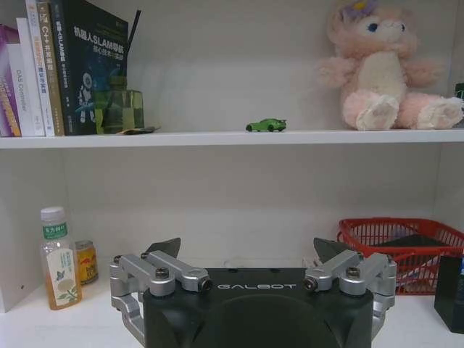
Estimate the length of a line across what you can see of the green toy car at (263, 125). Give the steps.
Physical size: about 7.8 cm
Edges: (246, 125), (286, 125)
Size in the image = 286 - 246 = 40 px
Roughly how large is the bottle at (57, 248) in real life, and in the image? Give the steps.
Physical size: about 20.6 cm
Edges: (50, 207), (67, 306)
Size in the image = sqrt((67 - 50)^2 + (306 - 207)^2) = 100 px
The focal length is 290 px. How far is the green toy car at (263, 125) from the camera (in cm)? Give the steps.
Distance from the camera = focal length * physical size / size in the image = 290 * 7.8 / 40 = 56.5 cm
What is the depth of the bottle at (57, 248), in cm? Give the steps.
Distance from the camera = focal length * physical size / size in the image = 290 * 20.6 / 100 = 59.7 cm
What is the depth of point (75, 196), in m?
0.760
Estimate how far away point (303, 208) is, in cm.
73.7
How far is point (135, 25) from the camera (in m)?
0.576
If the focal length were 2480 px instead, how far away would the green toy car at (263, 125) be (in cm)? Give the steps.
Distance from the camera = focal length * physical size / size in the image = 2480 * 7.8 / 40 = 483.6 cm
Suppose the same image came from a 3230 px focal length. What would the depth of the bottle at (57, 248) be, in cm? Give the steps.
Distance from the camera = focal length * physical size / size in the image = 3230 * 20.6 / 100 = 665.4 cm
